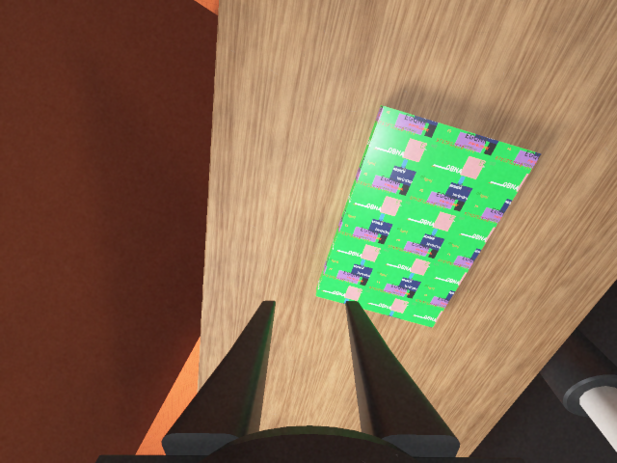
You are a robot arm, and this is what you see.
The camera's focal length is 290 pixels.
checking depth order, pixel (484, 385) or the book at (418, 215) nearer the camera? The book at (418, 215), I think.
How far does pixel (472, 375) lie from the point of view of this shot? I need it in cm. 43.7cm from the camera.
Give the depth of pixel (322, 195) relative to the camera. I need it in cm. It's roughly 33.3cm from the lens.
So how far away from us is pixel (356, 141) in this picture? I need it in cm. It's about 30.5cm away.
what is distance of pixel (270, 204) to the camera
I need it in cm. 34.3cm, roughly.
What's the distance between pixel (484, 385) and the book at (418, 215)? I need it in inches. The distance is about 12.6in.
